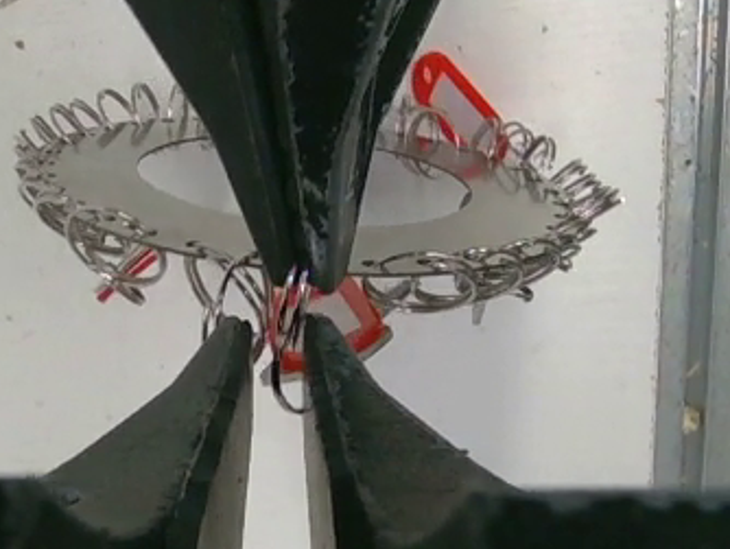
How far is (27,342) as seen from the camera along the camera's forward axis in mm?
343

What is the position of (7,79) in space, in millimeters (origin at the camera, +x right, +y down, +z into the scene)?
(-136, -74, 311)

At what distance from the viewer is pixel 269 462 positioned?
13.87 inches

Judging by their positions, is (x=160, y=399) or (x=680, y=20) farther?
(x=680, y=20)

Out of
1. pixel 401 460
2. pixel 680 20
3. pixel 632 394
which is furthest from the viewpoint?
pixel 632 394

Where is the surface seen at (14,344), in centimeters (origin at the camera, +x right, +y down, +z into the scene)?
(-14.5, 2.9, 34.4)

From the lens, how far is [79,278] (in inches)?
13.12

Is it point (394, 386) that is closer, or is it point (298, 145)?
point (298, 145)

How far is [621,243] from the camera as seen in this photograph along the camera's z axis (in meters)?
0.32

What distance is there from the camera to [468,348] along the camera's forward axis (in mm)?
333

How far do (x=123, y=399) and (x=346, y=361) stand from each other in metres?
0.25

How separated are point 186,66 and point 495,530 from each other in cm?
8.2

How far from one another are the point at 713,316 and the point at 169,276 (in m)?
0.20

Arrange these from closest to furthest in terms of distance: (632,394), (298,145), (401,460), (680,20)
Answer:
(401,460) < (298,145) < (680,20) < (632,394)

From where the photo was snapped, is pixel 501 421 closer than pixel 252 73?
No

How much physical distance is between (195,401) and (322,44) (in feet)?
0.15

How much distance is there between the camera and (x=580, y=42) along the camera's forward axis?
0.977ft

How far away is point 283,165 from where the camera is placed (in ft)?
0.39

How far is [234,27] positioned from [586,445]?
0.920 feet

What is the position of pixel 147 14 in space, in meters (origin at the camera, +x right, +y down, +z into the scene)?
(-0.026, -0.031, 0.099)

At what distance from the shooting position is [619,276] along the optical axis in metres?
0.32

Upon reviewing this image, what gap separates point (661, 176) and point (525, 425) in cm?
10.6

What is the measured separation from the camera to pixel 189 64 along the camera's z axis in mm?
104
